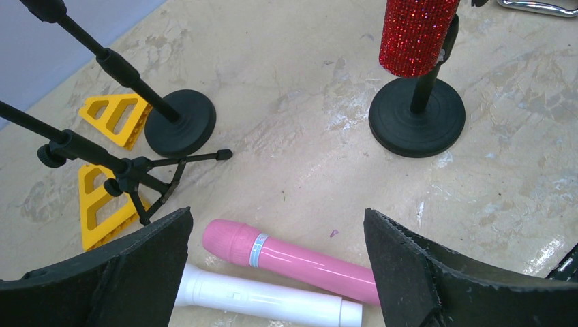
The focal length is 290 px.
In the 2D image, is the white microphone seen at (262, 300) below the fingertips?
Yes

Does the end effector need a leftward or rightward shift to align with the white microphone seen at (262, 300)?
left

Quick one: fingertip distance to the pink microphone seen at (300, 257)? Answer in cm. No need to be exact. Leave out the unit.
17

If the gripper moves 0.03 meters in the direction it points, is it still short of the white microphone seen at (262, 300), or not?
No

